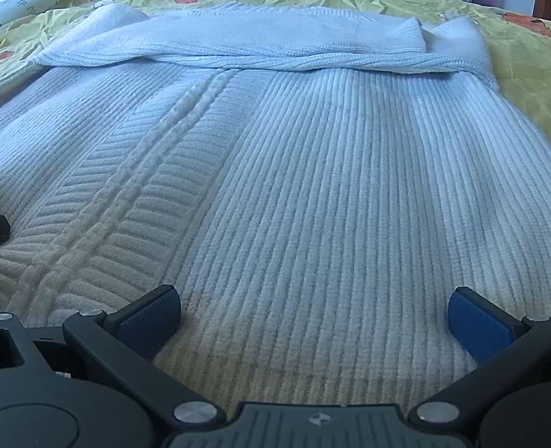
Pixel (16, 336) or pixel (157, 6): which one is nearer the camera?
Pixel (16, 336)
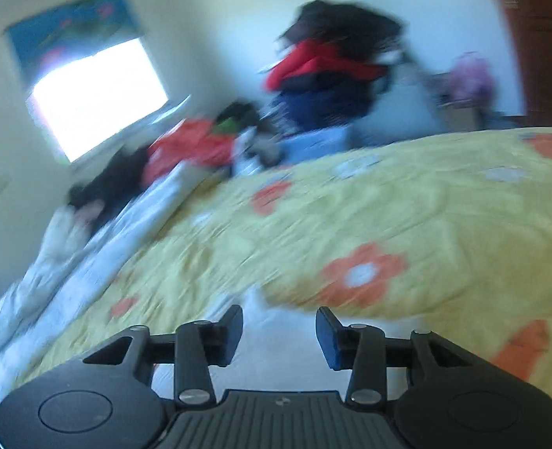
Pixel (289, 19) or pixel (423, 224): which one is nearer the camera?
Pixel (423, 224)
